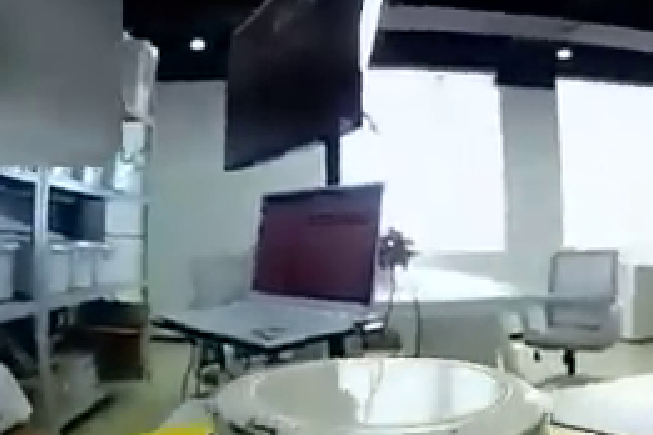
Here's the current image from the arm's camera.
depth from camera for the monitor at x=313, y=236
Roughly 1015 mm.

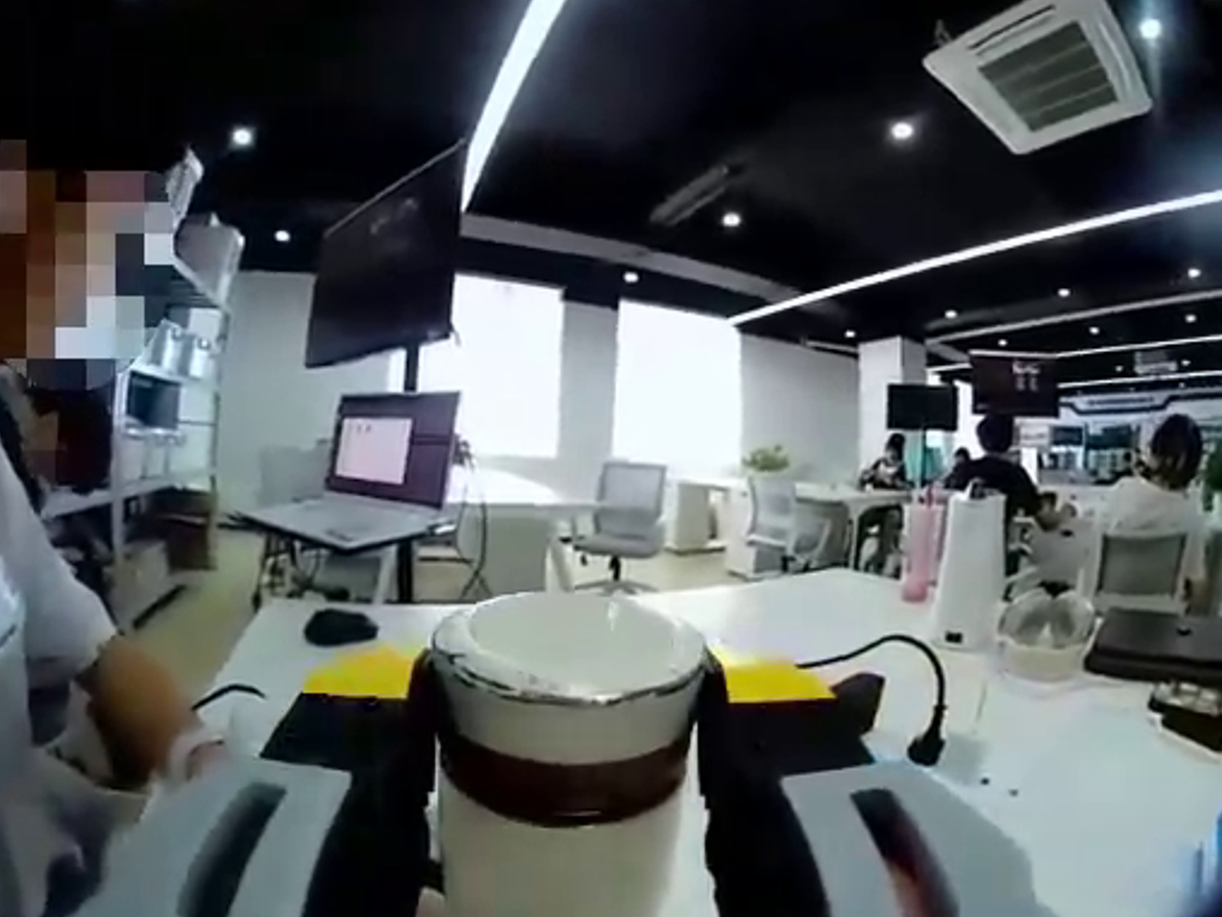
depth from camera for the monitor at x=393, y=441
Roughly 955 mm.

